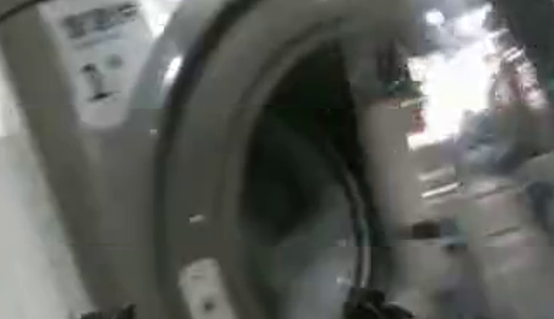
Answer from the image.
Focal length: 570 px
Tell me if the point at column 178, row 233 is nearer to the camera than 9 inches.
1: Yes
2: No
2: No
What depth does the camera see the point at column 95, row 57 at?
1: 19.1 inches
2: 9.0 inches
1: 19.1 inches
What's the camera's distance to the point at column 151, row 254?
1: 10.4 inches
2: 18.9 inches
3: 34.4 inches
2: 18.9 inches
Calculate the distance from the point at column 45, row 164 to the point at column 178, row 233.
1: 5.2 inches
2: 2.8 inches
1: 5.2 inches
